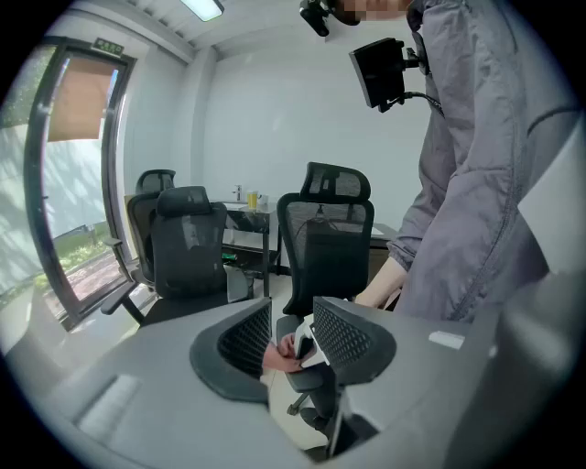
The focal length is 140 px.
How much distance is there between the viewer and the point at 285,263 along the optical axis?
161.6 cm

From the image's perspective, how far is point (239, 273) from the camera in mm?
626

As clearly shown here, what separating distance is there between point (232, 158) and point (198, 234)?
1076 millimetres

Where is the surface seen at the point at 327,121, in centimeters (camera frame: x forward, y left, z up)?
(116.0, -34.4, 111.9)

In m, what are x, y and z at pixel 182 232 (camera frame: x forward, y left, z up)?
(0.715, 0.677, -0.003)

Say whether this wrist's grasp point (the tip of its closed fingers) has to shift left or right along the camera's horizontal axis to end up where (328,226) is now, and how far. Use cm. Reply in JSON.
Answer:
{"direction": "right", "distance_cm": 15.4}

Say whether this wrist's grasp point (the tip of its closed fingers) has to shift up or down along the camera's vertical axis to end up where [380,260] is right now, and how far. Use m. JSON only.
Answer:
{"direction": "down", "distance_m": 0.162}

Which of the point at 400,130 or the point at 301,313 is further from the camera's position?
the point at 400,130

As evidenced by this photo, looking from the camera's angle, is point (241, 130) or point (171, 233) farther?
point (241, 130)

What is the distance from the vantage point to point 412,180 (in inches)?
45.35

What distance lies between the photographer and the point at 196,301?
63.8 centimetres

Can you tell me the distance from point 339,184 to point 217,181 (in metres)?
1.48

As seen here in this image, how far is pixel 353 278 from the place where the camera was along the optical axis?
682 millimetres

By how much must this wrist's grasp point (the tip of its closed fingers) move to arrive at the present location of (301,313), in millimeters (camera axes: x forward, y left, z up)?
(537, -35, -368)

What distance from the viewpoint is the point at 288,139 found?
126.9 centimetres

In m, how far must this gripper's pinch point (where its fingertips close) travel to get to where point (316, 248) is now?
0.50

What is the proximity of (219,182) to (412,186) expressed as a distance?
218.3cm

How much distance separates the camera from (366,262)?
70.4 cm

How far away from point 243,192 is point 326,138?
3.482ft

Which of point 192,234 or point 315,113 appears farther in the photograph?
point 315,113

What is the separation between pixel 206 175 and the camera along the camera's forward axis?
4.866 ft

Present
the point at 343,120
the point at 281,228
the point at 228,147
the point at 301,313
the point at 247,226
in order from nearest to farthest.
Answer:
the point at 281,228
the point at 301,313
the point at 247,226
the point at 343,120
the point at 228,147

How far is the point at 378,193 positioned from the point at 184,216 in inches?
65.95

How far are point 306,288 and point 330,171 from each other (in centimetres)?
53.6

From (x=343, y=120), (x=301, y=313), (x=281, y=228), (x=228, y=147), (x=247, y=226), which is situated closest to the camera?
(x=281, y=228)

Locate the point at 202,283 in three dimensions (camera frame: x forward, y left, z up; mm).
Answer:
(721, 547, -314)

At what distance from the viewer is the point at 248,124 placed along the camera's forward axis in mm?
1266
